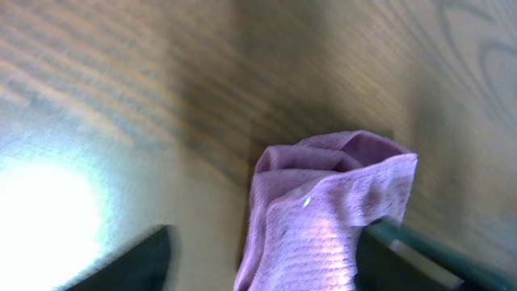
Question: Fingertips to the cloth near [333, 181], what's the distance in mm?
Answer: 79 mm from the fingertips.

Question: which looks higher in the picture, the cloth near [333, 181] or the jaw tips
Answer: The cloth near [333, 181] is higher in the picture.

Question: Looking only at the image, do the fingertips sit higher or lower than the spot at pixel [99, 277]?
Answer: The fingertips are higher in the image.

